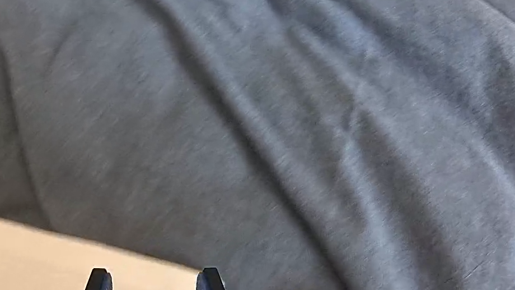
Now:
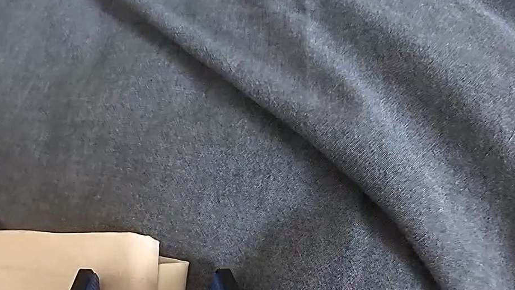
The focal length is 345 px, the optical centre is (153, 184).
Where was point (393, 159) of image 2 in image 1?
[376, 269]
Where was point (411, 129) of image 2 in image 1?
[396, 250]
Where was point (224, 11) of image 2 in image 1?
[284, 107]
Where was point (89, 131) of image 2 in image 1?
[151, 177]
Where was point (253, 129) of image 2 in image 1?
[282, 218]
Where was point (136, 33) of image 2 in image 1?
[206, 101]
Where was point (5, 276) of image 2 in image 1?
[50, 277]
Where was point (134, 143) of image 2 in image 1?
[188, 200]
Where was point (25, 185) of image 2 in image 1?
[82, 204]
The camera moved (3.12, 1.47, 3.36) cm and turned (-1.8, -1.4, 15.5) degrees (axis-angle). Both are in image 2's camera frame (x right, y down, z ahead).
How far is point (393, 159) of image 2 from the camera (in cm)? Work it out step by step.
In image 1: (376, 269)
Lens distortion: too large to triangulate
Depth by eye: about 9.8 cm
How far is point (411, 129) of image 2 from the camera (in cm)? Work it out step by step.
In image 1: (396, 250)
Lens distortion: too large to triangulate
Depth by eye: about 9.8 cm
